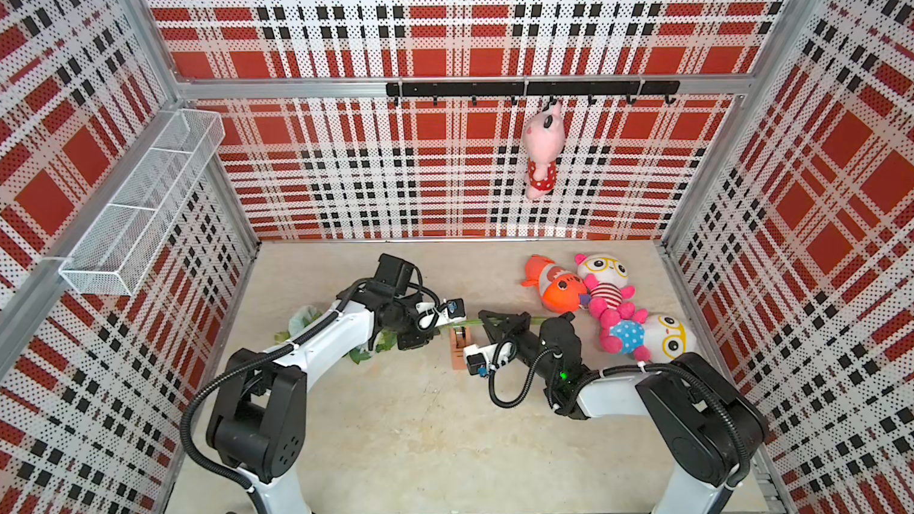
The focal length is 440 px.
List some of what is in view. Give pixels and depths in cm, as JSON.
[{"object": "pink striped owl plush", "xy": [606, 277], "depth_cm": 106.3}, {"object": "white wire mesh basket", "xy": [182, 152], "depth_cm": 79.6}, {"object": "black hook rail", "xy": [397, 89], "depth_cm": 89.6}, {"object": "pink hanging plush toy", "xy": [543, 133], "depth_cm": 91.9}]
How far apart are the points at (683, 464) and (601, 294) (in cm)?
55.7
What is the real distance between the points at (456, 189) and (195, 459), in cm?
87.3
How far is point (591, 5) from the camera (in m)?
0.81
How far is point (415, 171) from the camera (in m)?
1.12
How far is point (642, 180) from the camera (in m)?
1.14
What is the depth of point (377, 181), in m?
1.14
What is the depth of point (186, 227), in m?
0.98
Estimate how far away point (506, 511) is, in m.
0.80
